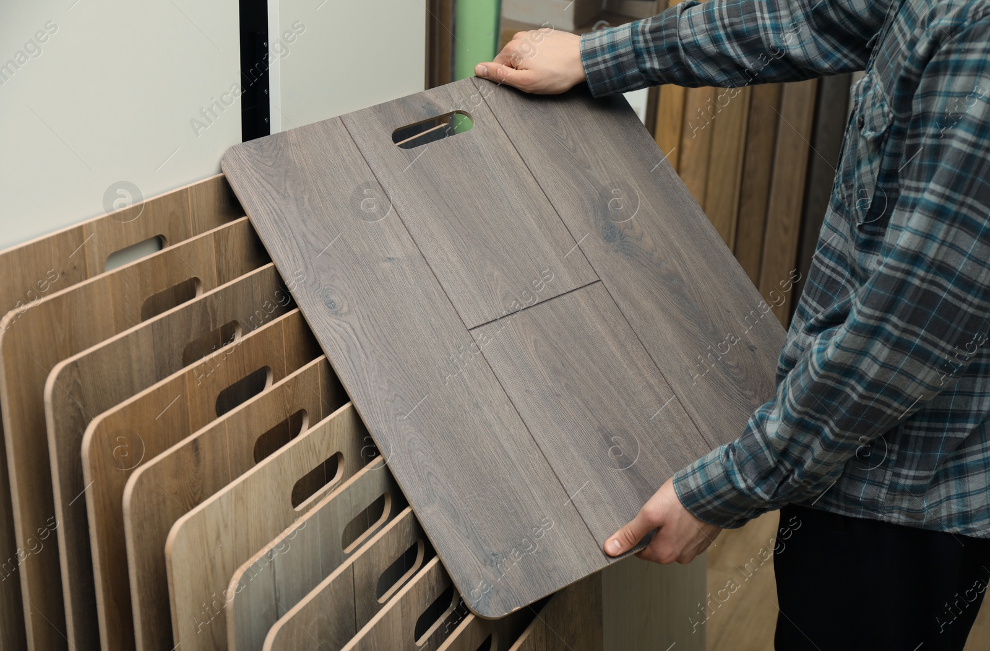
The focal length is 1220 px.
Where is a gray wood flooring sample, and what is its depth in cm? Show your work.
Pixel: (512, 317)
Edges: (346, 115), (654, 487)
Apparent size = sqrt((654 - 346)**2 + (487 - 115)**2) = 483 px
Physical size ~ 61.4 cm
Depth = focal length * physical size / apparent size = 1220 * 61.4 / 483 = 155.1 cm
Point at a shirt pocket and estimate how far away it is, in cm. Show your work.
Pixel: (864, 155)
Edges: (860, 234), (870, 73)
Apparent size = sqrt((870 - 860)**2 + (234 - 73)**2) = 161 px
Physical size ~ 17.8 cm
Depth = focal length * physical size / apparent size = 1220 * 17.8 / 161 = 134.9 cm
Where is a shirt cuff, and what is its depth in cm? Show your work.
Pixel: (716, 491)
Edges: (689, 465), (747, 520)
Apparent size = sqrt((747 - 689)**2 + (520 - 465)**2) = 80 px
Physical size ~ 9.2 cm
Depth = focal length * physical size / apparent size = 1220 * 9.2 / 80 = 140.3 cm
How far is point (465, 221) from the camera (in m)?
1.59
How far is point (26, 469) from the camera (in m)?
1.33
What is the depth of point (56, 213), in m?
1.41
